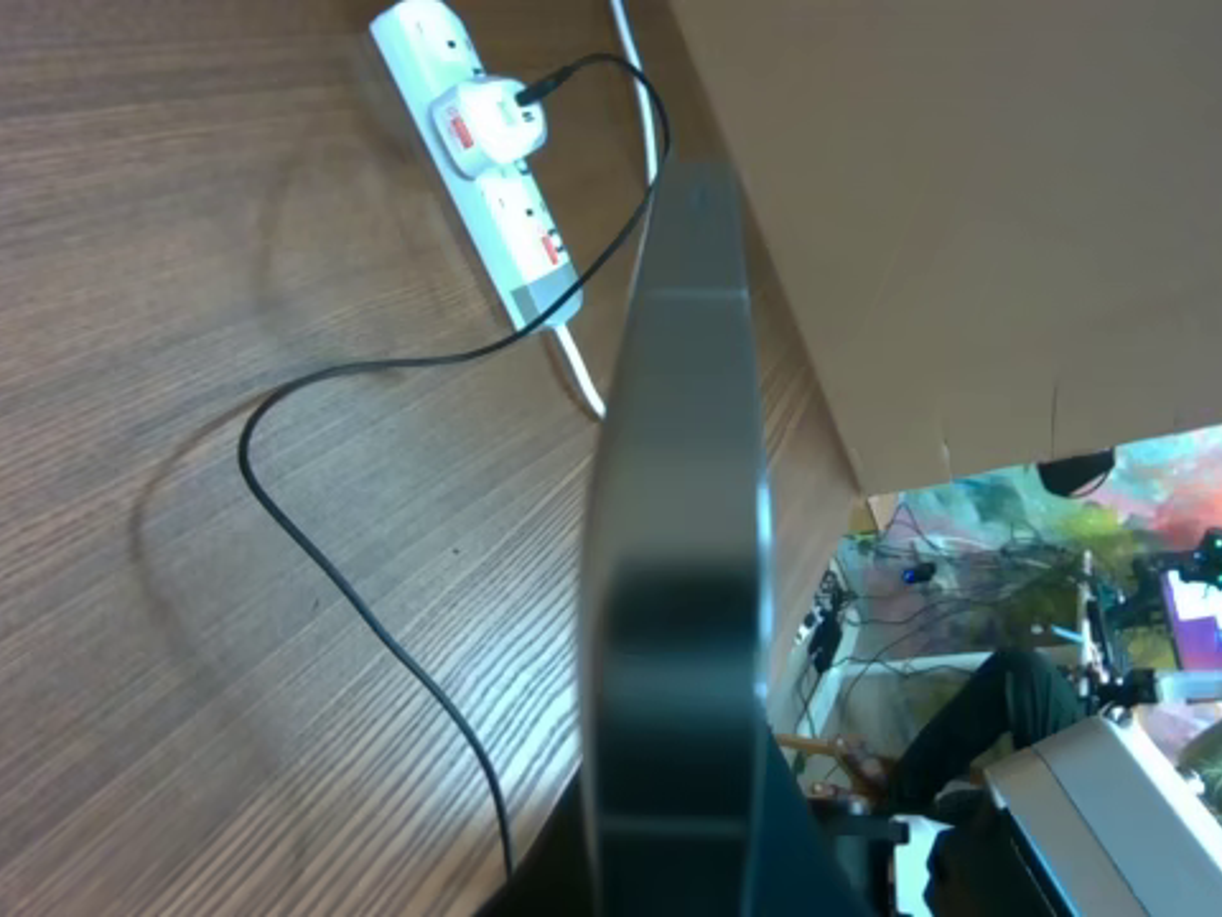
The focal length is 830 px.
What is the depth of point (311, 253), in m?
0.420
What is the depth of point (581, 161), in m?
0.633
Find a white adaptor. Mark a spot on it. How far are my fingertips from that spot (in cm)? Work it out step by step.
Where the fingertips would meet: pixel (678, 753), depth ~ 9.5 cm
White adaptor: pixel (484, 131), depth ~ 46.7 cm
Ahead = object depth - fingertip depth = 46.7 - 9.5 = 37.2 cm
Right of the fingertips ~ -11.4 cm
Down from the fingertips ~ -22.1 cm
Total distance = sqrt(ahead**2 + right**2 + down**2) = sqrt(37.2**2 + (-11.4)**2 + (-22.1)**2) = 44.7 cm
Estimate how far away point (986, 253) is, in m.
0.794
